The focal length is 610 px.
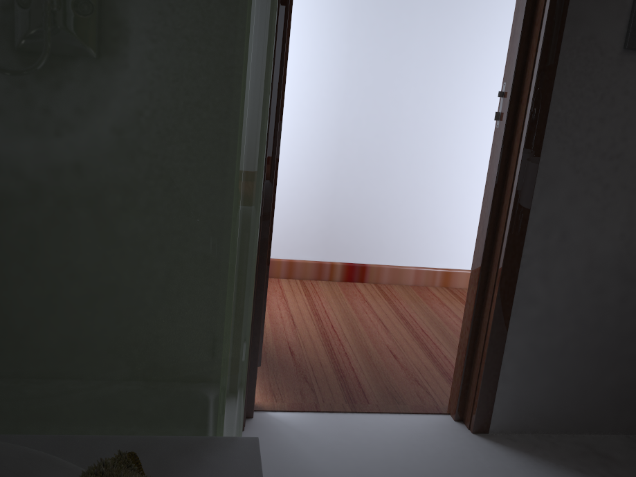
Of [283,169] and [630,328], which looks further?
[283,169]

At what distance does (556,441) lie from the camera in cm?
204

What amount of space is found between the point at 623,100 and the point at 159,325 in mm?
1527

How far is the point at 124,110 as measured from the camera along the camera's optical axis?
35.8 inches

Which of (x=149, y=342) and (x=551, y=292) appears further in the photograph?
(x=551, y=292)

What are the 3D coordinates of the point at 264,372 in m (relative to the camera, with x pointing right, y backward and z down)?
(-0.20, -2.29, 0.50)

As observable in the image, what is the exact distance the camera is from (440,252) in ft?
11.7

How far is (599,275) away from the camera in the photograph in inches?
77.1

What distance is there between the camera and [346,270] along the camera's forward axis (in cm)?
348

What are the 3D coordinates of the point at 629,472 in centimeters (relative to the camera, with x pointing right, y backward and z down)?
(96, -190, 72)

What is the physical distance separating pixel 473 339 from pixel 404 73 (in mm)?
1750

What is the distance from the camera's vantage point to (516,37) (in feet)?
6.00

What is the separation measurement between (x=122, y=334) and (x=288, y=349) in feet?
5.14

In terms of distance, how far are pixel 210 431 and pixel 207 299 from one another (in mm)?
242

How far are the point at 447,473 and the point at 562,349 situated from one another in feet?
1.87

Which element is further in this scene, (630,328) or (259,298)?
(630,328)

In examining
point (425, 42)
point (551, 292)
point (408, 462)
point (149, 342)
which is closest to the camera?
point (149, 342)

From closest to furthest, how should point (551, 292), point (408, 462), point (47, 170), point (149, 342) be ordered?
point (47, 170) < point (149, 342) < point (408, 462) < point (551, 292)

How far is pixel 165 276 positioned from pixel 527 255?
1.28 meters

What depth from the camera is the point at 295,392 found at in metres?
2.17

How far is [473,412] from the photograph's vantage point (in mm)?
2027

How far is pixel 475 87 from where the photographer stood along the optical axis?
3.37 m

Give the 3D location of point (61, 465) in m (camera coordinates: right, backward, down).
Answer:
(-0.37, -0.87, 0.32)
